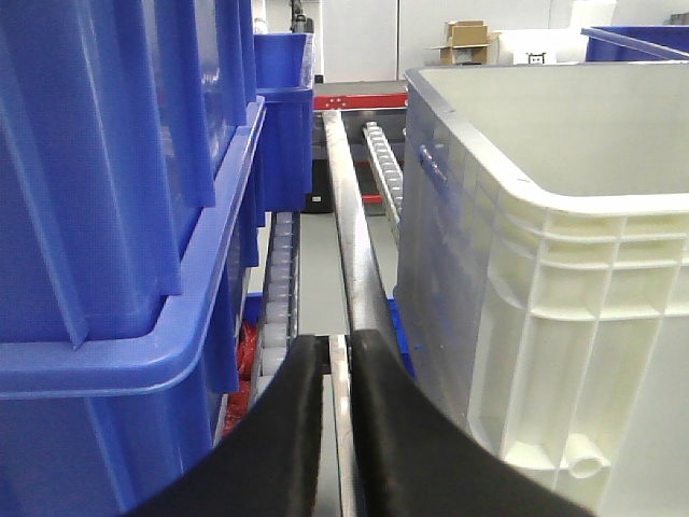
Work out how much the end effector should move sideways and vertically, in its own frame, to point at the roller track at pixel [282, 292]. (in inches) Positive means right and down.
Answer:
-1.7, 7.3
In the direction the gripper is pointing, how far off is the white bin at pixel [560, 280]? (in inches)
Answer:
3.5
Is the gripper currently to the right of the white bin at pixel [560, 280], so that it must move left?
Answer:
No
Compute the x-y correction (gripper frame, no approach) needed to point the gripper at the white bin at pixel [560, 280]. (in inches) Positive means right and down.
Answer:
3.6, 1.0
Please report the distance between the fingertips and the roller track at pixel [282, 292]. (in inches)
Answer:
16.7
